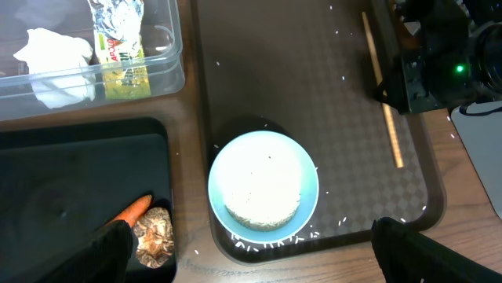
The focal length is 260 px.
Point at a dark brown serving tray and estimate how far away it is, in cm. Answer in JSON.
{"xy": [288, 82], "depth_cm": 35.3}
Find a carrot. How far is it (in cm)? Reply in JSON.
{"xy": [136, 209], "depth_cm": 28.2}
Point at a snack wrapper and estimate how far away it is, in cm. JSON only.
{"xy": [118, 14], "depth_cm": 27.9}
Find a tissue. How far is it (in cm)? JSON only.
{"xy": [55, 52], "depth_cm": 31.4}
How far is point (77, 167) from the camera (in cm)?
30.3
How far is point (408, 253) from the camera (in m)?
0.08
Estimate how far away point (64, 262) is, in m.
0.06
